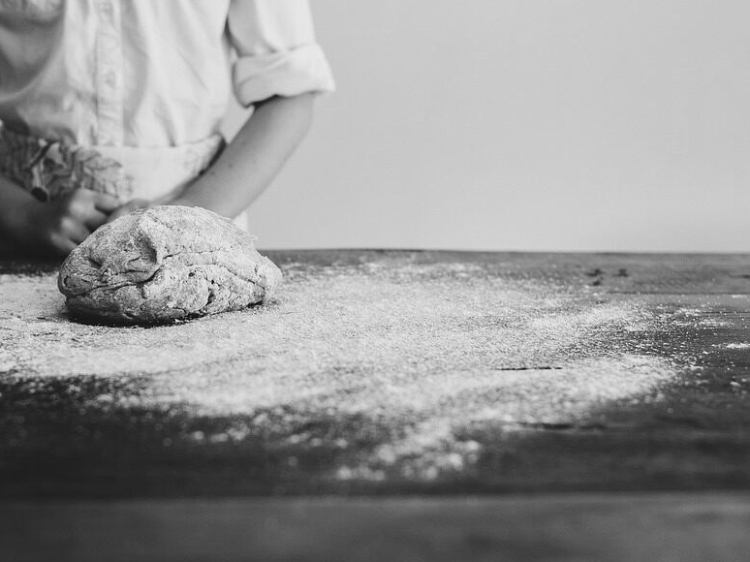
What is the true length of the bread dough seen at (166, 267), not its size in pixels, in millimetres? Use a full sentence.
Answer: The estimated length of the bread dough seen at (166, 267) is 210 millimetres.
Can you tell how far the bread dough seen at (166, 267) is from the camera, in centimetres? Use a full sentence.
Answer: The bread dough seen at (166, 267) lies at roughly 124.0 centimetres from the camera.
